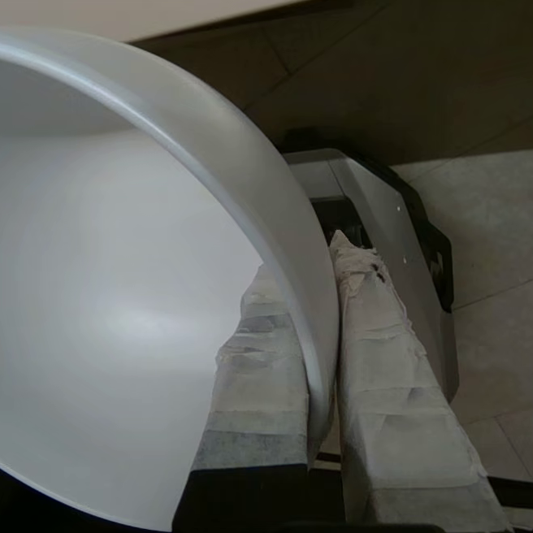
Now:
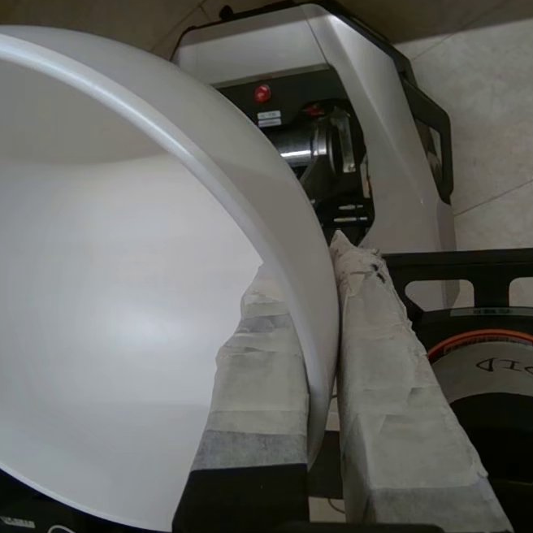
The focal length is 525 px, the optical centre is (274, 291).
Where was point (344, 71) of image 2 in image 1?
[357, 201]
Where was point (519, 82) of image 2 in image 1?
[511, 201]
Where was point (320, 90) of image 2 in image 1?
[337, 215]
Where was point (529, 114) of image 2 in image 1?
[520, 227]
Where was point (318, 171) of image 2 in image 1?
hidden
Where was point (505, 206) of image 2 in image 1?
[500, 303]
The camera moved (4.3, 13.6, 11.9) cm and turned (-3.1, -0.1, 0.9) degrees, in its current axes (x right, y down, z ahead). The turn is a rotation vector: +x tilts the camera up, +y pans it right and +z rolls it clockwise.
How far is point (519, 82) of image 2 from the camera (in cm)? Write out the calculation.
Match in image 1: (511, 201)
Lens distortion: small
With the camera's turn undone = (511, 201) rotated by (3.1, 0.1, -0.9) degrees = (513, 168)
Disparity in y = 168 - 82 = 86 px
Pixels from centre = 168 - 291 = -123 px
Depth = (focal length * move down - pixels from centre * move ahead) / disparity = (525 * 13.6 - (-123) * 11.9) / 86 = (7140 - (-1463.7)) / 86 = 8603.7 / 86 = 100.0 cm
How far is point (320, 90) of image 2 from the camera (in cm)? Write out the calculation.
Match in image 1: (337, 215)
Lens distortion: small
With the camera's turn undone = (337, 215) rotated by (3.1, 0.1, -0.9) degrees = (337, 185)
Disparity in y = 185 - 90 = 95 px
Pixels from centre = 185 - 291 = -106 px
Depth = (focal length * move down - pixels from centre * move ahead) / disparity = (525 * 13.6 - (-106) * 11.9) / 95 = (7140 - (-1261.4)) / 95 = 8401.4 / 95 = 88.4 cm
